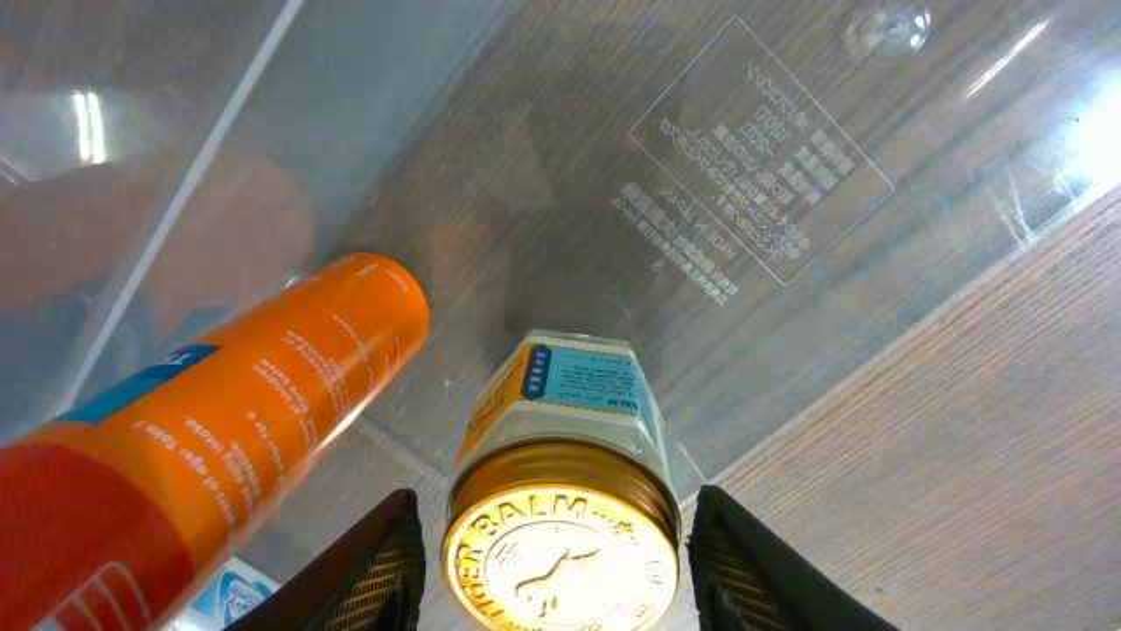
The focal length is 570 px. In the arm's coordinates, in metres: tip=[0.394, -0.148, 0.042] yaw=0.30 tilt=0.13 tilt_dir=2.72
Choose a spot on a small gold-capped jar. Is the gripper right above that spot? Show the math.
Small gold-capped jar: pixel (563, 535)
Going straight down, the gripper lands at: (555, 518)
Offset right in the image ≈ 0.001 m
Offset up in the image ≈ 0.005 m (as if seen from straight overhead; perspective puts the point's pixel below the landing spot)
Image right, in the arm's axes = (cos(yaw), sin(yaw)) = (cos(0.30), sin(0.30)) = (0.955, 0.296)
Image up, in the arm's axes = (-sin(yaw), cos(yaw)) = (-0.296, 0.955)
Move = offset right × image right + offset up × image up = 0.001 × (0.955, 0.296) + 0.005 × (-0.296, 0.955) = (-0.001, 0.005) m
Goal = tip + move = (0.394, -0.148) + (-0.001, 0.005) = (0.393, -0.143) m
Length of the move = √((-0.001)² + 0.005²) = 0.005 m
Lined up (within 0.02 m)? 0.005 < 0.02, so yes
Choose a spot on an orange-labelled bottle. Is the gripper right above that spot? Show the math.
Orange-labelled bottle: pixel (146, 481)
Going straight down, the gripper lands at: (555, 518)
Offset right in the image ≈ -0.041 m
Offset up in the image ≈ 0.027 m
Image right, in the arm's axes = (cos(yaw), sin(yaw)) = (cos(0.30), sin(0.30)) = (0.955, 0.296)
Image up, in the arm's axes = (-sin(yaw), cos(yaw)) = (-0.296, 0.955)
Move = offset right × image right + offset up × image up = -0.041 × (0.955, 0.296) + 0.027 × (-0.296, 0.955) = (-0.047, 0.014) m
Goal = tip + move = (0.394, -0.148) + (-0.047, 0.014) = (0.347, -0.134) m
Length of the move = √((-0.047)² + 0.014²) = 0.049 m
Lined up (within 0.02 m)? 0.049 ≥ 0.02, so no
